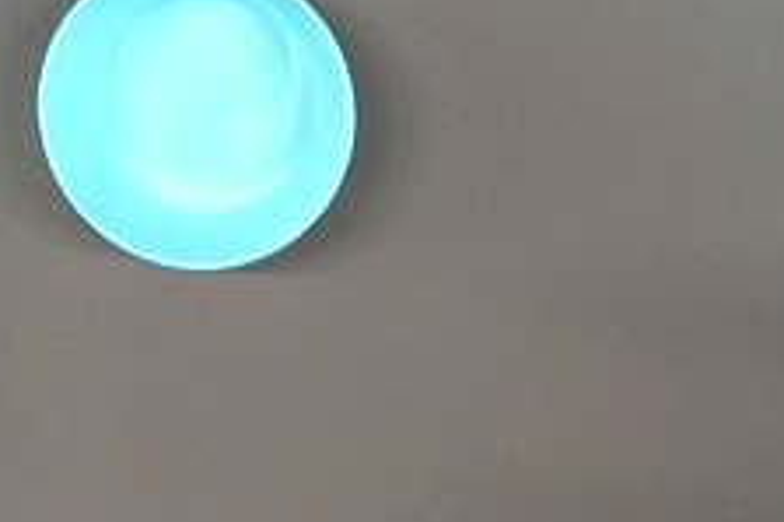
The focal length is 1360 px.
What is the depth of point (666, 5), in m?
0.552
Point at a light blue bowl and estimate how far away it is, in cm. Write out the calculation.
Pixel: (194, 103)
Opposite edges: (40, 112), (351, 112)
Apparent span = 351 - 40 = 311 px
Physical span: about 12.1 cm
Distance = focal length * physical span / apparent span = 1360 * 12.1 / 311 = 52.9 cm
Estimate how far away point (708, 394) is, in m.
0.610
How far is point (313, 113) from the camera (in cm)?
55.4
